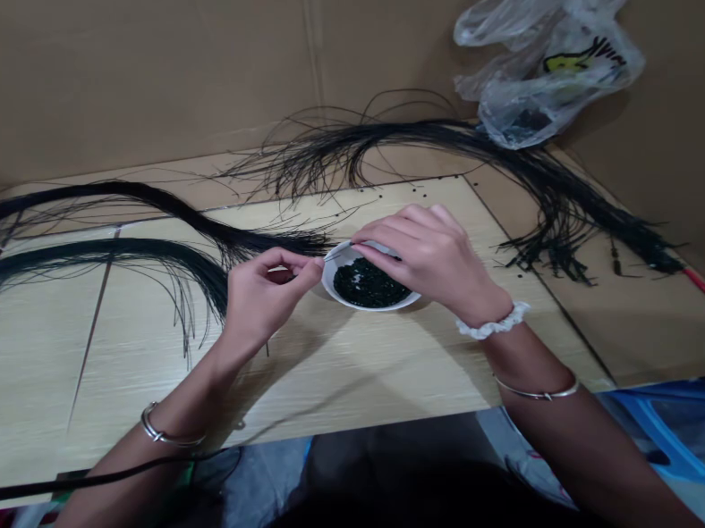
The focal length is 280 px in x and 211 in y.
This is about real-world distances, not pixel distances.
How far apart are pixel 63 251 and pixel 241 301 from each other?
0.380 metres

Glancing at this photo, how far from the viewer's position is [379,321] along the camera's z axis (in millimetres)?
325

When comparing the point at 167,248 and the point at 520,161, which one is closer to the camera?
the point at 167,248

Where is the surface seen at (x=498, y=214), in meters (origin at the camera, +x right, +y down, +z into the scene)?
(0.201, -0.093, 0.415)

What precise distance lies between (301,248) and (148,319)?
0.223 meters

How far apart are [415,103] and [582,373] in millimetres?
554

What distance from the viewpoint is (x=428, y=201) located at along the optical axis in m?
0.435

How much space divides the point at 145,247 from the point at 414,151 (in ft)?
1.548

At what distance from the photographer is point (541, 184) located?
440mm

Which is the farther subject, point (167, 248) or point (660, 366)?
point (167, 248)

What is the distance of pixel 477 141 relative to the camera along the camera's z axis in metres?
0.500

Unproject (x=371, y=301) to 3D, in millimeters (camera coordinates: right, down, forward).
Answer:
(20, 56, 317)

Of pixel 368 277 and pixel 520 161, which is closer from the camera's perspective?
pixel 368 277

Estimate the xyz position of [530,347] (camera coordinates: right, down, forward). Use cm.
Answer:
(14.6, 9.3, 24.7)

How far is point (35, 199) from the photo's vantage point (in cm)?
42.2

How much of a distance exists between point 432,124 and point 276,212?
14.46 inches

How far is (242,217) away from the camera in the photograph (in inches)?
15.88

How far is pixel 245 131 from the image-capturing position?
465 mm

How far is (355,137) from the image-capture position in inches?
20.05

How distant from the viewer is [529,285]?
355 mm

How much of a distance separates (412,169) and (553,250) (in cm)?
25.3

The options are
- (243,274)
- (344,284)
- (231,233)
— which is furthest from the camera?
(231,233)

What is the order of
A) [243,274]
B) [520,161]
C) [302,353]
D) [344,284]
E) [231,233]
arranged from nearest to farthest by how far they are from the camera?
[243,274] → [302,353] → [344,284] → [231,233] → [520,161]
